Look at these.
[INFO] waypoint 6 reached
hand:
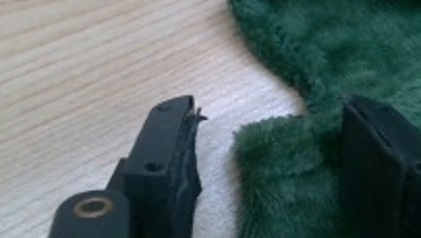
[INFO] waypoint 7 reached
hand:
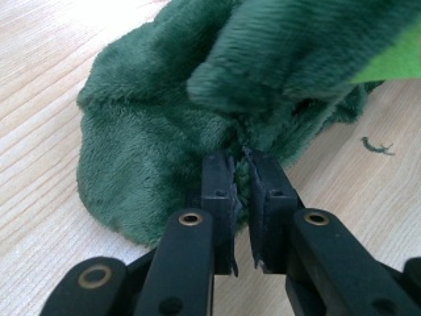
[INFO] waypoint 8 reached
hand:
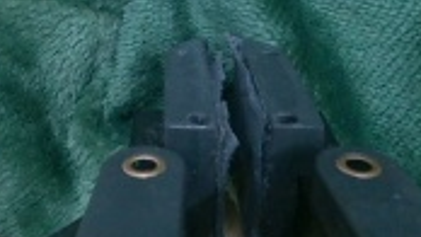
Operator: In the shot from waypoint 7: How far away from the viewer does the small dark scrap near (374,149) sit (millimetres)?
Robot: 164 millimeters
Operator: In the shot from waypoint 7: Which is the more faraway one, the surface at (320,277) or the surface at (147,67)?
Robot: The surface at (147,67)
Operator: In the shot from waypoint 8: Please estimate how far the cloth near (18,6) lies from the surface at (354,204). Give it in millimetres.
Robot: 77 millimeters
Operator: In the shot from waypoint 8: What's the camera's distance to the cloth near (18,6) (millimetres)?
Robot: 105 millimeters
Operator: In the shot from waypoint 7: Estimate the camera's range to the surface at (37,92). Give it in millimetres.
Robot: 168 millimeters
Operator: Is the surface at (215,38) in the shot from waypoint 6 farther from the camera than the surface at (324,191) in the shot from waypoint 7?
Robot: No
